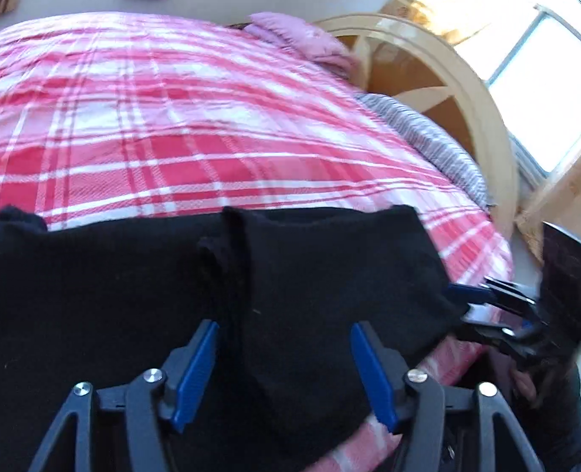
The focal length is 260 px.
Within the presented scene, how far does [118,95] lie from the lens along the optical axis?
204 mm

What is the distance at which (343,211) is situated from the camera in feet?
0.719

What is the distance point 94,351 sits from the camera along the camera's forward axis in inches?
3.00

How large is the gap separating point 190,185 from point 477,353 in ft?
1.097

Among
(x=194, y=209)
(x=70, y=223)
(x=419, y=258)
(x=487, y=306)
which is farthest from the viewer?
(x=487, y=306)

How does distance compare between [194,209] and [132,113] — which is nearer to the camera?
[194,209]

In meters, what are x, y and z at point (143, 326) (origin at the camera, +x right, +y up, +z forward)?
(-0.064, -0.038, 0.095)

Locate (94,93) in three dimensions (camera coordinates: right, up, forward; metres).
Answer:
(-0.207, 0.160, 0.187)

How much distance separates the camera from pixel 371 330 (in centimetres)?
9.9

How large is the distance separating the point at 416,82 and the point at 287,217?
1.258 metres

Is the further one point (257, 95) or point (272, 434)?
point (257, 95)

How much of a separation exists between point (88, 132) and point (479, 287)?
1.260 ft

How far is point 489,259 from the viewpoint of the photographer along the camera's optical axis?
32.1cm

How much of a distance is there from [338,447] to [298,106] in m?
0.467

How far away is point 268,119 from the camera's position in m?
0.309

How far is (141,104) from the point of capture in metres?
0.211

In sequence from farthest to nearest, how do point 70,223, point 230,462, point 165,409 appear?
point 70,223, point 230,462, point 165,409

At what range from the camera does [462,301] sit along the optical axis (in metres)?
0.211

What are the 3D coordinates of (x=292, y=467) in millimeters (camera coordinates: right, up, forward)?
(2, -112, 89)

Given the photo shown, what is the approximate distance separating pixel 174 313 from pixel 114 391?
0.051 meters

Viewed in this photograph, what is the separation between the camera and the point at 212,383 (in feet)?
0.325

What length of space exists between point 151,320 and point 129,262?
29 mm

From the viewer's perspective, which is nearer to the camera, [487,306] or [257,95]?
[487,306]
